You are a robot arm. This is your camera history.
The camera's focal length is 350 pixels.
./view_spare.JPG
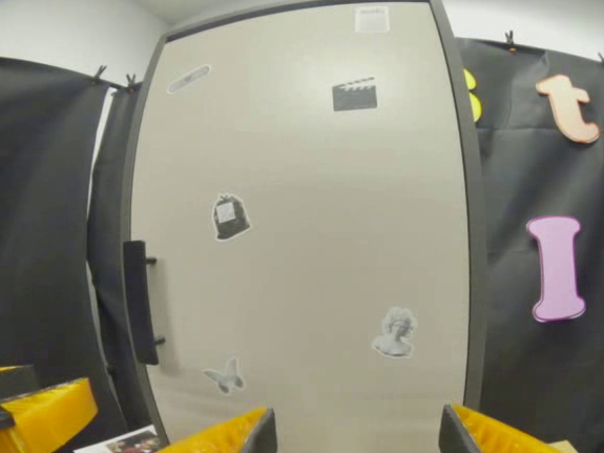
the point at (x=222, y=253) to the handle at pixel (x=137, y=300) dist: 0.10 m
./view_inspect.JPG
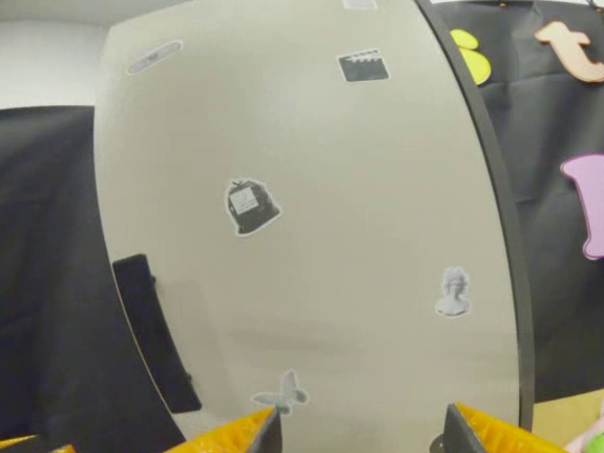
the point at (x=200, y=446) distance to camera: 0.09 m
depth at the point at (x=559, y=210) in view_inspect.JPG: 0.62 m
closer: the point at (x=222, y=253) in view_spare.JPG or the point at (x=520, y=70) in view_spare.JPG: the point at (x=222, y=253) in view_spare.JPG
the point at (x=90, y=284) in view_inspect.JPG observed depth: 0.82 m
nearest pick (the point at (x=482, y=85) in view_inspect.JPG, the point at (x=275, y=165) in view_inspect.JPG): the point at (x=275, y=165) in view_inspect.JPG
